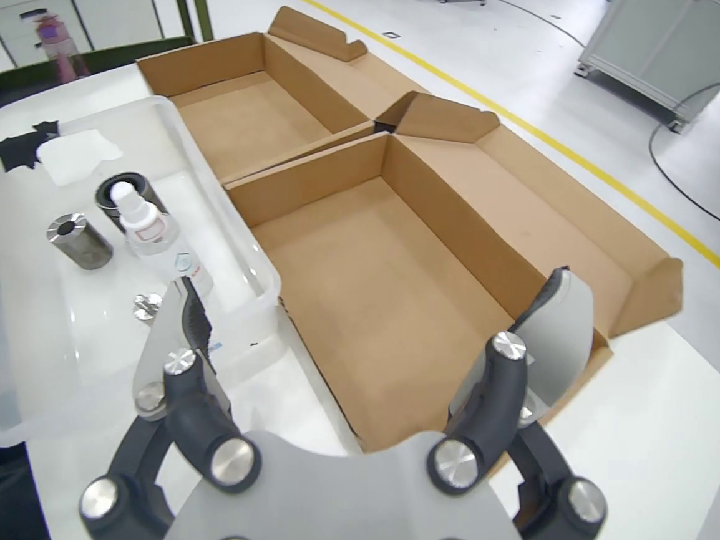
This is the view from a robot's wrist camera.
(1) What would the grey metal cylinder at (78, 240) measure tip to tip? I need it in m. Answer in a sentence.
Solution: Based on the photo, the length of the grey metal cylinder at (78, 240) is estimated at 0.063 m.
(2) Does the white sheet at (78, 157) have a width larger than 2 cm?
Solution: yep
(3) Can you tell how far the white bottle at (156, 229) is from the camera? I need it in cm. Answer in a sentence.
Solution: The distance from the camera to the white bottle at (156, 229) is 22.6 cm.
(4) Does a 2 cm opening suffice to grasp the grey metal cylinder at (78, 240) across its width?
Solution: nope
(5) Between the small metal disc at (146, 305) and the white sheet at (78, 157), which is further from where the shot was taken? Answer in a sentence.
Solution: Given the white sheet at (78, 157) and the small metal disc at (146, 305), the farther one from the lens is the white sheet.
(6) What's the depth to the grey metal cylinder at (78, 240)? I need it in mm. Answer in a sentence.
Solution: In this image, the depth of the grey metal cylinder at (78, 240) is roughly 284 mm.
